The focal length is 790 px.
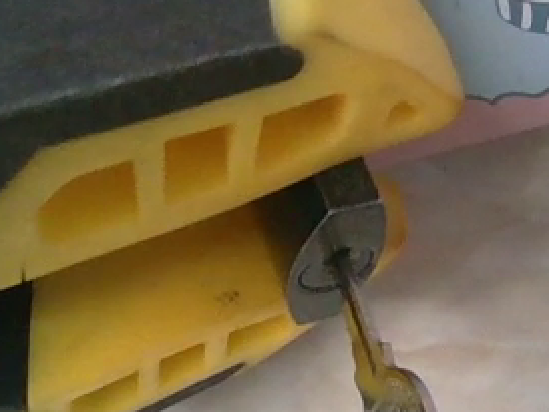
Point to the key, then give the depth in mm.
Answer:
(397,408), 93 mm

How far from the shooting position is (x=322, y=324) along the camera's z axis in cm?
16.7

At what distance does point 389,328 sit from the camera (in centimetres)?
15.8

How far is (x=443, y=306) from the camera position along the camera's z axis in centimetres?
15.5

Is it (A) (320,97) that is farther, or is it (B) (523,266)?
(B) (523,266)

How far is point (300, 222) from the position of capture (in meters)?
0.108

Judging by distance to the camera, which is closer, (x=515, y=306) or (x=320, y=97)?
(x=320, y=97)

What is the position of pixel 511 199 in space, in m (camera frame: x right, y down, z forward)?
(0.050, -0.001, 0.163)

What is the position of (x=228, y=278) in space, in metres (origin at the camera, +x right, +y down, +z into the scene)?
(-0.006, 0.010, 0.115)

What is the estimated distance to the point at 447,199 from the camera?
0.171 meters

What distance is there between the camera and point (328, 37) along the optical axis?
8.6cm

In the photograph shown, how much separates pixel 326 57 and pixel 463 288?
0.273 feet

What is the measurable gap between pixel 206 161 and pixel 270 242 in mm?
32

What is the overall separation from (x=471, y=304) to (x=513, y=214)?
0.022 meters

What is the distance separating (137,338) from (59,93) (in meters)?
0.045

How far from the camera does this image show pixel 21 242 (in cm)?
8.1

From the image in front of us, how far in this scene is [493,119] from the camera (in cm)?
13.7

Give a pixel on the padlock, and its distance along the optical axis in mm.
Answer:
[336, 242], 110 mm
